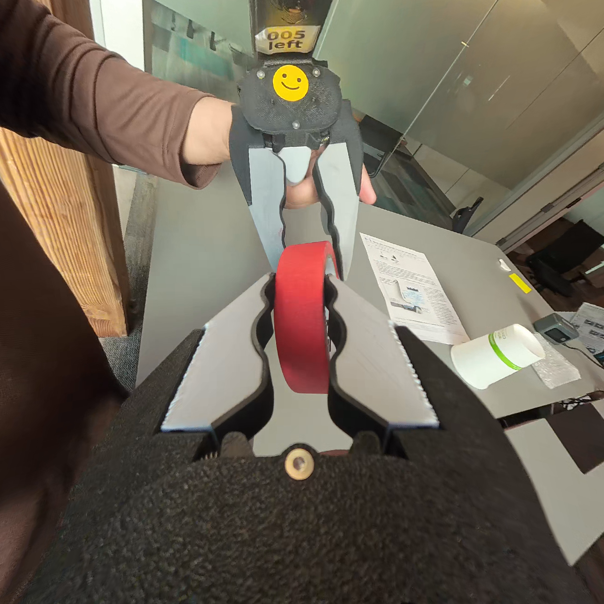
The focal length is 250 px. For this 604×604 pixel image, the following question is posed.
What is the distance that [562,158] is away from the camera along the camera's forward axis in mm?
2574

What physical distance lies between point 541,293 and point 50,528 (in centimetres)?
458.9

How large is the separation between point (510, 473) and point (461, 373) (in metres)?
0.48

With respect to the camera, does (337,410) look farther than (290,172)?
No

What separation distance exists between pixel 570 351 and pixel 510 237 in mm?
3983

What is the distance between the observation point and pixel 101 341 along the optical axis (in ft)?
3.73

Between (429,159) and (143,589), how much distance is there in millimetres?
3117

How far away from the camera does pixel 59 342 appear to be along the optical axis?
0.22 m

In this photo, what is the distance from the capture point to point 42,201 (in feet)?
2.01

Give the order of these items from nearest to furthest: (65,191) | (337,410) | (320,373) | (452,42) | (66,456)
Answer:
(337,410)
(320,373)
(66,456)
(65,191)
(452,42)

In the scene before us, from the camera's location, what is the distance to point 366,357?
82 millimetres

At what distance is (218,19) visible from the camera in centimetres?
135.3

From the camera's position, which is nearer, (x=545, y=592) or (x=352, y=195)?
(x=545, y=592)

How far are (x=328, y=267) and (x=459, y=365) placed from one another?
1.395ft

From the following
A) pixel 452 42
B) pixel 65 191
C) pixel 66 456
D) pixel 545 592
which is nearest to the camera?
pixel 545 592

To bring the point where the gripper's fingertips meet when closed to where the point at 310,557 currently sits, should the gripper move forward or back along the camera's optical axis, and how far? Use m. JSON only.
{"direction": "back", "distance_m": 0.113}

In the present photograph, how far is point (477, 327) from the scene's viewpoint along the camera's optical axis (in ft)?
1.93

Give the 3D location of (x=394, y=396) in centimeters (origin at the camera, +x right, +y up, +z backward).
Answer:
(2.5, -2.6, -7.0)

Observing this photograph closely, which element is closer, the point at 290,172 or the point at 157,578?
the point at 157,578

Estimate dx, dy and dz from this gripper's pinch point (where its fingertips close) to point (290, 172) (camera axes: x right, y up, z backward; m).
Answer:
(-0.009, 0.092, -0.056)

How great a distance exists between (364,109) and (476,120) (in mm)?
1030

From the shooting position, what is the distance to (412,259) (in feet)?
2.12

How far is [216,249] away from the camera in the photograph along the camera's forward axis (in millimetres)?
383

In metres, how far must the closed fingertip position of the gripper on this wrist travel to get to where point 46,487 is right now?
0.30

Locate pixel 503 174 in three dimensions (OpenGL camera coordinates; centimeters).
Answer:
(212.3, 134.7, -267.0)

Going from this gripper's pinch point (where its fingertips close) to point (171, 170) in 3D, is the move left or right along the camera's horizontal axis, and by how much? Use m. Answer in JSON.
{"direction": "left", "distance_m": 0.145}

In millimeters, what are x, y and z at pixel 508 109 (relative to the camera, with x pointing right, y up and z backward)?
(1710, 1596, -2099)
